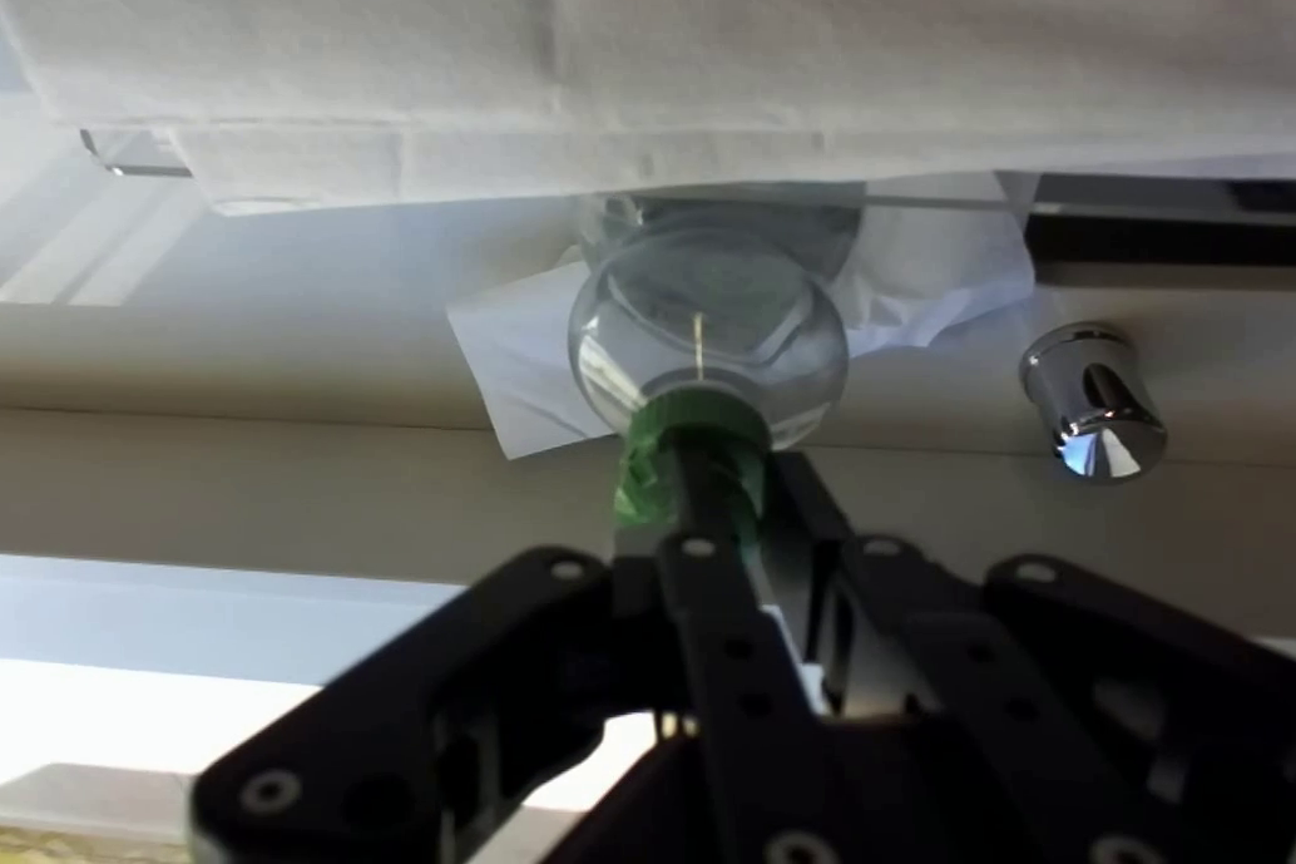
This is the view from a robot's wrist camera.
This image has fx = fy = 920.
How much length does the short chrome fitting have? 7 centimetres.
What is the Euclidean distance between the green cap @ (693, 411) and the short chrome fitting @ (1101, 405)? 27 centimetres.
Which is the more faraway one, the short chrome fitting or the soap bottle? The short chrome fitting.
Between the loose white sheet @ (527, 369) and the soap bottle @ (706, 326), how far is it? 22 centimetres.
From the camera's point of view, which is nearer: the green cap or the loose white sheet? The green cap.
